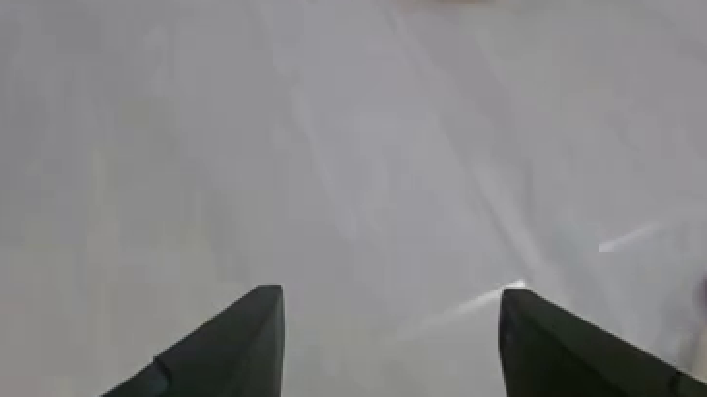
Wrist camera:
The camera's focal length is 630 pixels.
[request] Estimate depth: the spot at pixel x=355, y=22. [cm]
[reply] 30.3 cm
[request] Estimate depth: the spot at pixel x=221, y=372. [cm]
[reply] 7.2 cm
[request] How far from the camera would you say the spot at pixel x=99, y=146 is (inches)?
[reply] 11.7 in
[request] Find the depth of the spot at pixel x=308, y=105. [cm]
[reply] 28.9 cm
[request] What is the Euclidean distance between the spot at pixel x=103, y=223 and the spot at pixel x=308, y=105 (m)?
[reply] 0.107 m
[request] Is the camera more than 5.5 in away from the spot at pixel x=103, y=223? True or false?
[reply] true
